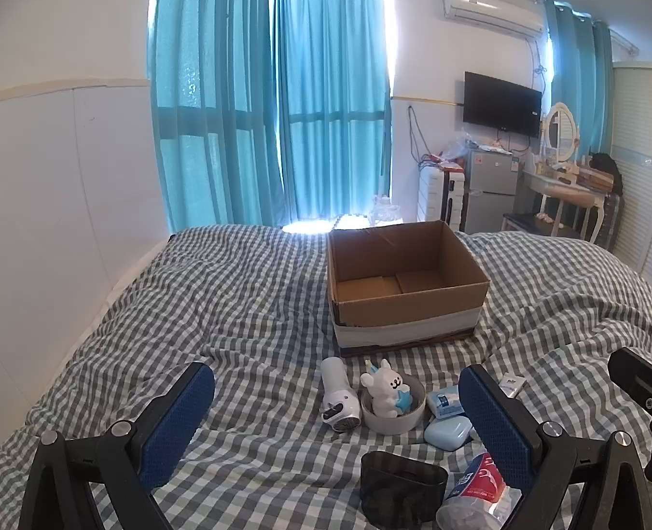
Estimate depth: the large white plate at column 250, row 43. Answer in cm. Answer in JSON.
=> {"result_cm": null}
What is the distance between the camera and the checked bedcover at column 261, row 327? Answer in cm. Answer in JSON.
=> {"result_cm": 46.2}
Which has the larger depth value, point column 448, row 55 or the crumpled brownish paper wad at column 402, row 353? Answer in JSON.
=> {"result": null}
